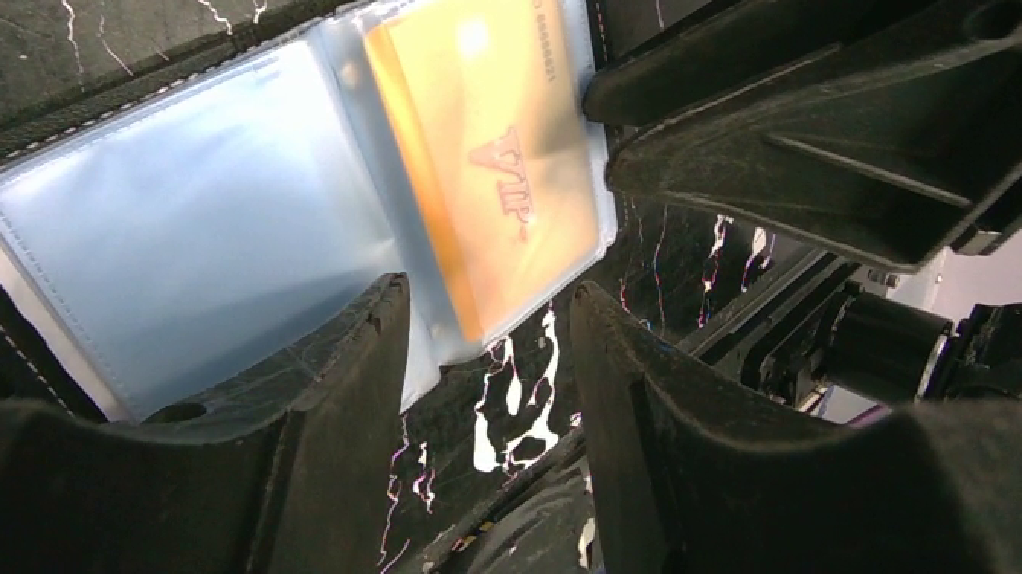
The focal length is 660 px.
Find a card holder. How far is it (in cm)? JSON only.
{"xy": [192, 223], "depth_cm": 11.9}
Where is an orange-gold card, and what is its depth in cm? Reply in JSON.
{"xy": [470, 66], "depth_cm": 15.0}
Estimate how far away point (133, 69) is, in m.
0.113
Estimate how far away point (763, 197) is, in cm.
16.4
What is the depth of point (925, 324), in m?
0.373
